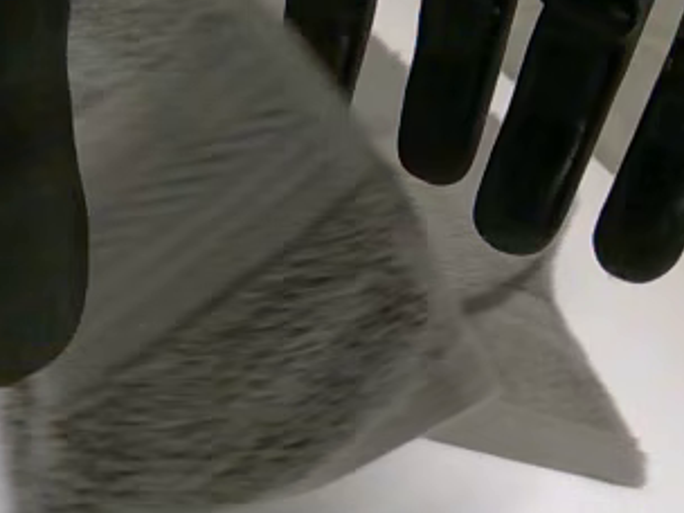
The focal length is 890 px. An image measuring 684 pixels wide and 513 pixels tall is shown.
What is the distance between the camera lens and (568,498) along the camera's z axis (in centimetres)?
30.2

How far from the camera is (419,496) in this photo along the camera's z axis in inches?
10.30

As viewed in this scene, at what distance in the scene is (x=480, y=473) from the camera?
285 mm

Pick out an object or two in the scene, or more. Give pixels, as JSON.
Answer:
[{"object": "grey towel", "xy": [232, 349]}]

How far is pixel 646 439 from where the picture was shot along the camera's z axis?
1.203 feet

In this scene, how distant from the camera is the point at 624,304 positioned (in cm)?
47.4

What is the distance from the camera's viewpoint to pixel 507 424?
314 millimetres

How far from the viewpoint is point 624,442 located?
35.4cm

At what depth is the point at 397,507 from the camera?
253mm
